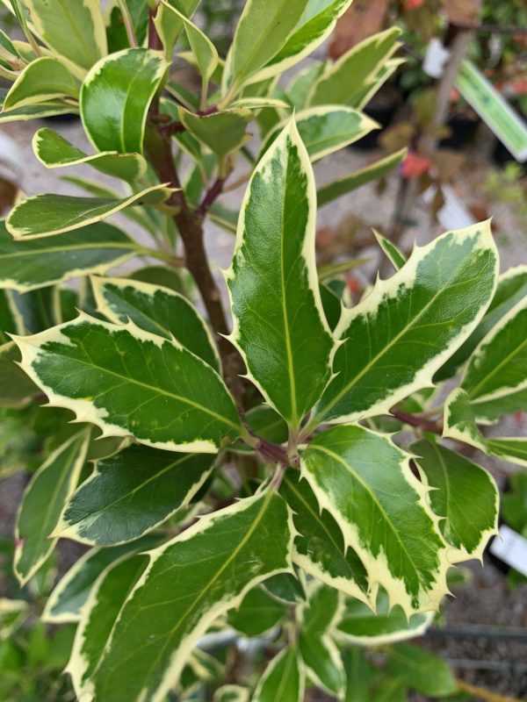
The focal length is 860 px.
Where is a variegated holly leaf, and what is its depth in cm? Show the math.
Location: (281, 282)
Edges: (281, 132), (294, 427)
Span in the image = √((294 − 281)² + (427 − 132)²) = 295 px
Physical span ≈ 7.7 cm
Depth = focal length × physical span / span in the image = 860 × 7.7 / 295 = 22.4 cm
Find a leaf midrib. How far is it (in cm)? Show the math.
Location: (145, 384)
Edges: (38, 347), (238, 426)
Span in the image = √((238 − 38)² + (426 − 347)²) = 215 px
Physical span ≈ 5.8 cm
Depth = focal length × physical span / span in the image = 860 × 5.8 / 215 = 23.2 cm
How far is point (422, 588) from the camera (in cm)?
21.1
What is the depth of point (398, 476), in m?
0.22
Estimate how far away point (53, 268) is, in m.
0.27
